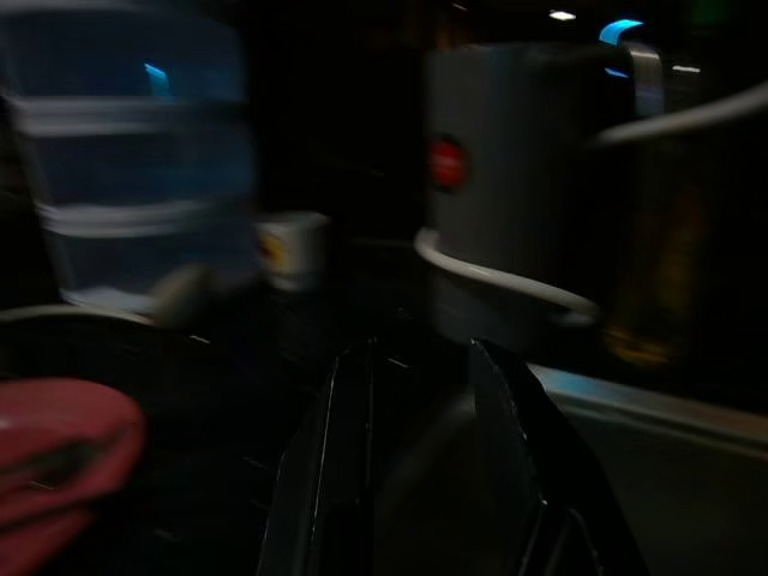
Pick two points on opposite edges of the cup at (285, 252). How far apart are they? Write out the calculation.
Real span ≈ 7.2 cm
Edges: (263, 252), (325, 252)
Apparent span = 325 - 263 = 62 px
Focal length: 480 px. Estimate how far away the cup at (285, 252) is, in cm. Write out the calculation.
Distance from the camera = focal length * real span / apparent span = 480 * 7.2 / 62 = 55.7 cm
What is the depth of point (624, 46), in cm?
33.5
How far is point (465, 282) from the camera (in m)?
0.403
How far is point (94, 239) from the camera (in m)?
0.507
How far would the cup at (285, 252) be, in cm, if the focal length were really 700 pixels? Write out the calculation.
Distance from the camera = focal length * real span / apparent span = 700 * 7.2 / 62 = 81.3 cm
